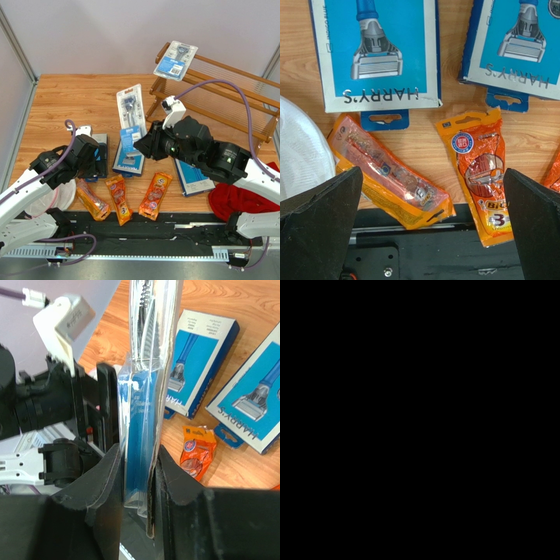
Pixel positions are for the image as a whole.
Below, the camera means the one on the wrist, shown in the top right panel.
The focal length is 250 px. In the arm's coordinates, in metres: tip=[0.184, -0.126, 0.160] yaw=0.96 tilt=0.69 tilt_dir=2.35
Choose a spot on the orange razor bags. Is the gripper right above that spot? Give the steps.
Orange razor bags: at (386, 175)
Going straight down, the gripper lands at: (416, 132)
Error right in the image ≈ -0.034 m
Error up in the image ≈ -0.042 m
Image right, in the arm's axes = (cos(yaw), sin(yaw)) = (cos(0.96), sin(0.96)) = (0.574, 0.819)
Image up, in the arm's axes = (-sin(yaw), cos(yaw)) = (-0.819, 0.574)
Move = error right * image right + error up * image up = -0.034 * (0.574, 0.819) + (-0.042) * (-0.819, 0.574) = (0.015, -0.052) m
New position = tip + move = (0.184, -0.126) + (0.015, -0.052) = (0.199, -0.178) m
Distance to move = sqrt(0.015^2 + (-0.052)^2) = 0.054 m
Lined up (within 0.02 m)? 0.054 >= 0.02, so no
